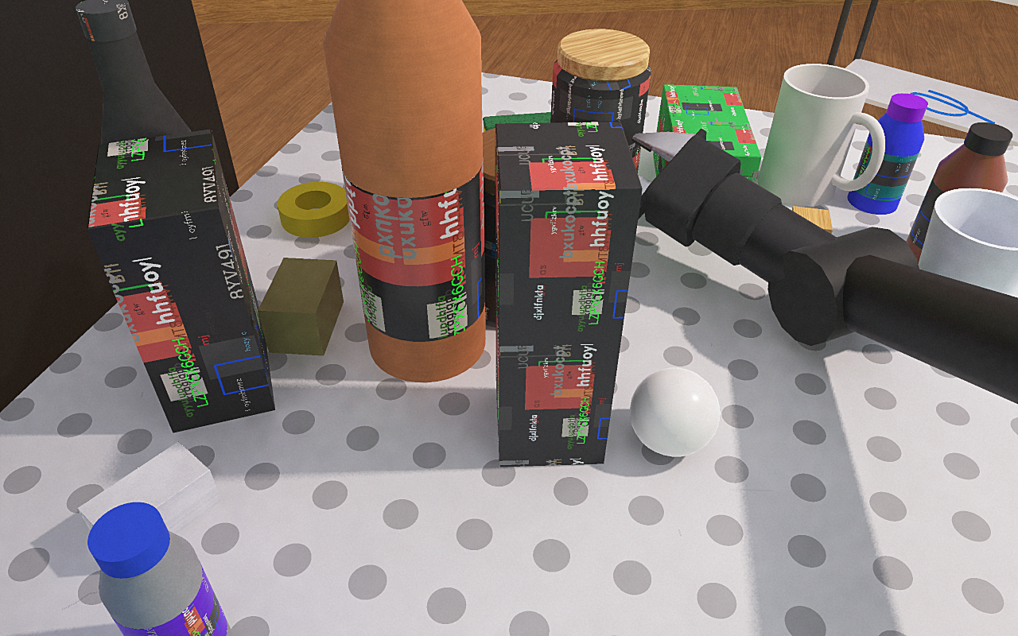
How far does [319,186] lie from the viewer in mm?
720

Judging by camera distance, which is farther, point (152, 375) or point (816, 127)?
point (816, 127)

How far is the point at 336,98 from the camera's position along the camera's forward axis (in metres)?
0.44

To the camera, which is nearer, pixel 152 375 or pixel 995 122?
pixel 152 375

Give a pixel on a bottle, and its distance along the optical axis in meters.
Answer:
(895, 156), 0.686 meters

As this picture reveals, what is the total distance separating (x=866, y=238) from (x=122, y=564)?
49.8 centimetres

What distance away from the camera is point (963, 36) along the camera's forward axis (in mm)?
3245

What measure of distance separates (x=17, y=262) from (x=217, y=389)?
0.49 meters

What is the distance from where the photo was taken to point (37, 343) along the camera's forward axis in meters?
0.89

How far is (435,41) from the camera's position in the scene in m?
0.41

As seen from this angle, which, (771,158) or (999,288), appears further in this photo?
(771,158)

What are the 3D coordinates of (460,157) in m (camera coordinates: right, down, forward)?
(-0.028, -0.093, 0.454)

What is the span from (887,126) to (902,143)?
0.065ft

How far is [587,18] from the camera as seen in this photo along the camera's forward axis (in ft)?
11.04

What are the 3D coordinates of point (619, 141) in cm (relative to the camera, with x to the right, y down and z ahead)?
(5.7, -9.0, 40.0)

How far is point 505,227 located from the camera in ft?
1.24

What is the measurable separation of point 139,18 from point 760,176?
751 millimetres

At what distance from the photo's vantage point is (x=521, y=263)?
0.39m
